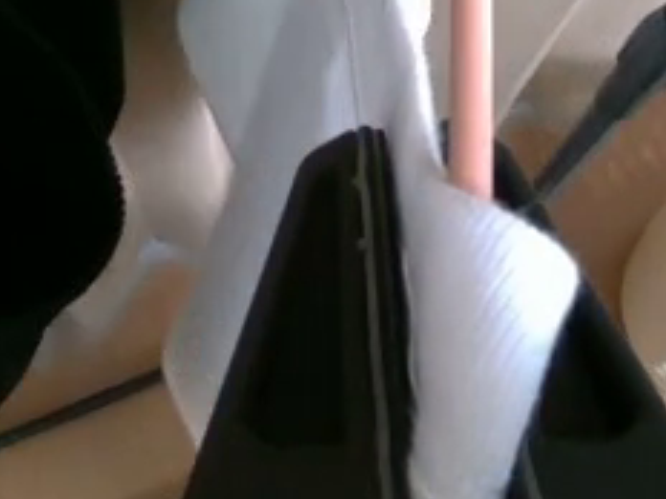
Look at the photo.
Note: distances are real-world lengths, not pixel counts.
### Checking: how far is point 156,104 from point 104,388?
Somewhere around 568 millimeters.

### How far do you reckon point 133,362 is from point 173,448?
Looks like 123 millimeters.

### Is point 529,21 nearer to the point the photo was taken from than point 136,483? Yes or no?
Yes

### Tell me the distance from the viewpoint to point 173,448.
Approximately 1178 millimeters.

### Which is closer to the camera if you compare point 156,104 and point 104,388?
Point 156,104 is closer.

